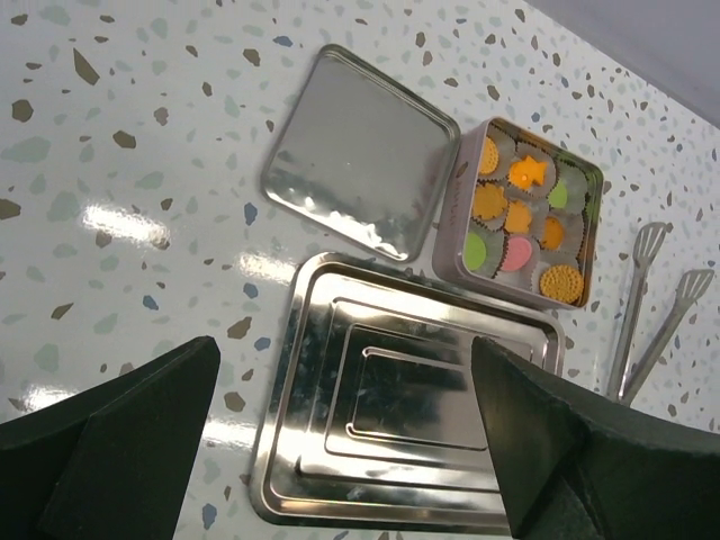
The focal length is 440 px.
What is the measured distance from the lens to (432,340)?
48.3 centimetres

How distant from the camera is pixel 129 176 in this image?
1.246 feet

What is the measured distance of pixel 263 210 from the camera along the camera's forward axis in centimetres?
42.3

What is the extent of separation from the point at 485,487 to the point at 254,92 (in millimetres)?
491

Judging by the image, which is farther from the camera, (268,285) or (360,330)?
(360,330)

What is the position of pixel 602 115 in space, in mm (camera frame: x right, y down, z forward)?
(337, -227, 622)

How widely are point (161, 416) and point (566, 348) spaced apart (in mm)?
550

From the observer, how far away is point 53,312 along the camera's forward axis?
35.0 centimetres

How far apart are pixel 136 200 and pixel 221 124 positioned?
10.6 centimetres

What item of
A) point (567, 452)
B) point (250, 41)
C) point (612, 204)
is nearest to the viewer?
point (567, 452)

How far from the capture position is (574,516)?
0.256 ft

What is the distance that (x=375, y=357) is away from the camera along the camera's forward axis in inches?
17.89

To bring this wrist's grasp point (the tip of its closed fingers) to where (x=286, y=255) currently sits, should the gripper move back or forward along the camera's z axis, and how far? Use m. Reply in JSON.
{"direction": "forward", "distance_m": 0.280}

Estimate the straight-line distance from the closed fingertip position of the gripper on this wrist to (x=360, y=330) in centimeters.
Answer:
30.4

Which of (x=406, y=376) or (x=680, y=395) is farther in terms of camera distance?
(x=680, y=395)

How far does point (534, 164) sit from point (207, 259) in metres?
0.391

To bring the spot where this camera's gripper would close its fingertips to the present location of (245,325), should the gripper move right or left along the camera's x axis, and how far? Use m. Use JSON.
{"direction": "left", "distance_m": 0.105}

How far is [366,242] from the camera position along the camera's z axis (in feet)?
1.515

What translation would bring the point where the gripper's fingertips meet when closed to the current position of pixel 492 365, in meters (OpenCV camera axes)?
(0.044, 0.002, -0.023)

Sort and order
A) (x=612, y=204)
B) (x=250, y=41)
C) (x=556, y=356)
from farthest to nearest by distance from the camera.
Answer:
(x=612, y=204) > (x=556, y=356) > (x=250, y=41)

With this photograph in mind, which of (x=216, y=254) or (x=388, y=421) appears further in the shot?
(x=388, y=421)

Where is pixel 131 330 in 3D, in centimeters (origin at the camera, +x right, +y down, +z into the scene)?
(-20.1, 4.8, 37.0)

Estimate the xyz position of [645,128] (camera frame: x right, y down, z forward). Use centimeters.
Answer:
(42.1, -21.9, 65.7)

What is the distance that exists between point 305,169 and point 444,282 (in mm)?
195

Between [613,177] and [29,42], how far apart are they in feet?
2.246

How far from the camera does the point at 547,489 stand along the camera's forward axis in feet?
0.291

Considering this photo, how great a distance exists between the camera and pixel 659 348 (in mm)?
615
